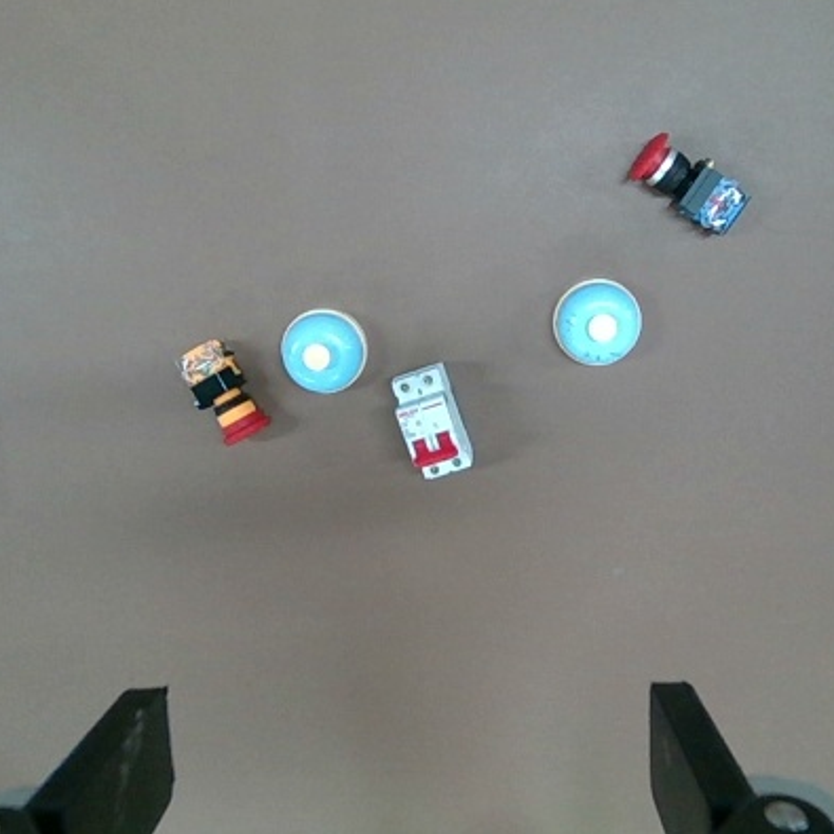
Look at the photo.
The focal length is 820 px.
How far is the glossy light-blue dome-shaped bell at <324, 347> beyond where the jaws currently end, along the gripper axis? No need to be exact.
Approximately 431mm

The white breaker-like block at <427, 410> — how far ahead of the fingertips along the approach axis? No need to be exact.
Approximately 408mm

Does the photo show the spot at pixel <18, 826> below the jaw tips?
Yes

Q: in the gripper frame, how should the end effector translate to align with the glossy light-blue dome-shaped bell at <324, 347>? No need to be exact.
Left: 84mm / up: 50mm

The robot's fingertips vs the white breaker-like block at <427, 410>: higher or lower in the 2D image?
Lower

